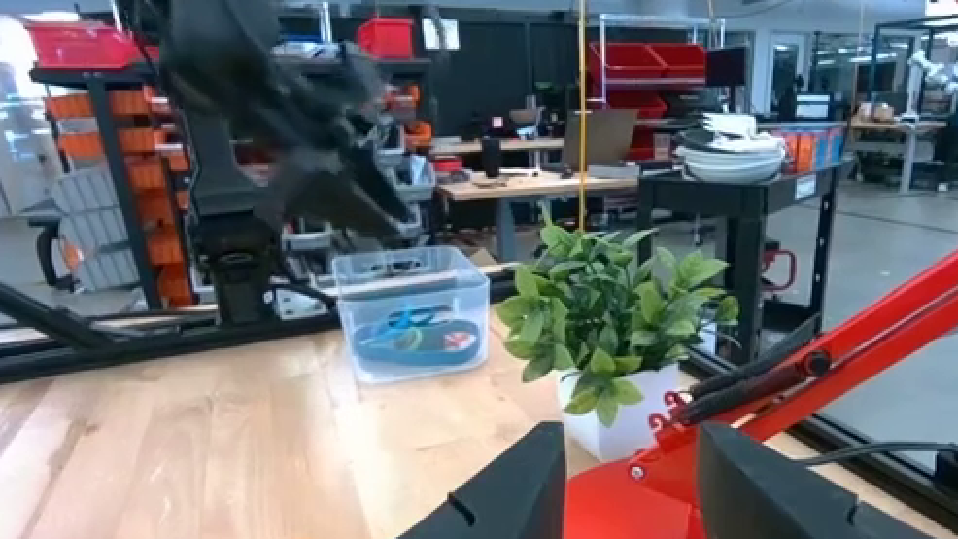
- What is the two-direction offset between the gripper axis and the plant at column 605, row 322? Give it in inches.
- 0.5in to the right and 2.8in down.
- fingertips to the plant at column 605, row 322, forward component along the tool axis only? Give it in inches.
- Approx. 10.7in.
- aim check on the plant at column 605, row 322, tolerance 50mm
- No.
